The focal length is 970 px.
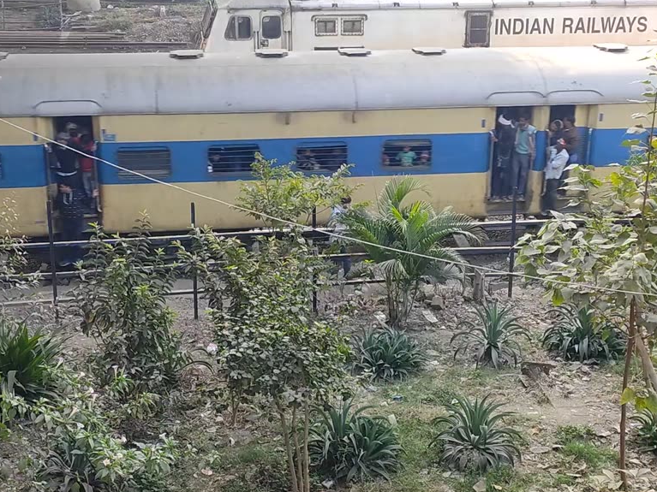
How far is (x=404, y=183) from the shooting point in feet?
37.8

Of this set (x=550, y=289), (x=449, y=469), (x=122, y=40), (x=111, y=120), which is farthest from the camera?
(x=122, y=40)

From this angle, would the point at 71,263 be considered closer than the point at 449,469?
No

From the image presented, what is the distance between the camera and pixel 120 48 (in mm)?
25470

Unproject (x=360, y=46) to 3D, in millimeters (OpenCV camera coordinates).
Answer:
(657, -4125, 20063)

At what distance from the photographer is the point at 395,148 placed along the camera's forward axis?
13.9 metres

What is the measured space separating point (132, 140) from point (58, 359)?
4.55 metres

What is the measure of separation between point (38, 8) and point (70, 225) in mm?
23746

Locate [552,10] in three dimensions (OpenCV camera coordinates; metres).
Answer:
(4.78, -5.02, 20.54)

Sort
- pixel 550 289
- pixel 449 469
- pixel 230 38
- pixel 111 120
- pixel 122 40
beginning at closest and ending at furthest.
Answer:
pixel 550 289
pixel 449 469
pixel 111 120
pixel 230 38
pixel 122 40

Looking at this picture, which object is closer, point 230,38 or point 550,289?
point 550,289

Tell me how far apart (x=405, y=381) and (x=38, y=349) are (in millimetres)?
3657

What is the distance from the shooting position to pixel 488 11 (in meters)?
20.4

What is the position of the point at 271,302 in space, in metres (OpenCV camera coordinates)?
(-0.42, 0.42, 7.22)

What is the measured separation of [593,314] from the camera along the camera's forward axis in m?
7.39

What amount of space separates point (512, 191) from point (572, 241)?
24.6 feet

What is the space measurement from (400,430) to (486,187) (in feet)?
20.1

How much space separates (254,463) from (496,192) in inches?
288

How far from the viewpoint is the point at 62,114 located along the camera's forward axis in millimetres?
13066

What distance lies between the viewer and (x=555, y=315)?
11737 millimetres

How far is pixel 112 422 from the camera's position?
789 cm

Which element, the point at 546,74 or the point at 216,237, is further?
the point at 546,74

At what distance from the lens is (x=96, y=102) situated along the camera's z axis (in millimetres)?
13196
